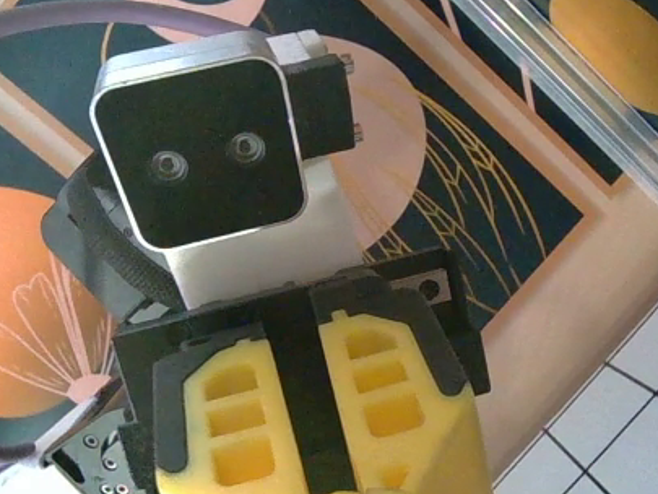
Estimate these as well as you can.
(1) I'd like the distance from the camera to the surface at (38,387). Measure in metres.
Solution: 0.725 metres.
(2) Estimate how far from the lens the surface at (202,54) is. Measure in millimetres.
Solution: 149 millimetres.
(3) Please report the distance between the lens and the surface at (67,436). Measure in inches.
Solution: 10.6 inches.
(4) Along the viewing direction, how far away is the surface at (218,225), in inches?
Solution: 6.5 inches.
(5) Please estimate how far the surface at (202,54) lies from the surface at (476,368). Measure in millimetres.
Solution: 109 millimetres.
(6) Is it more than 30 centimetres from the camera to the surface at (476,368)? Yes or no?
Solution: No.
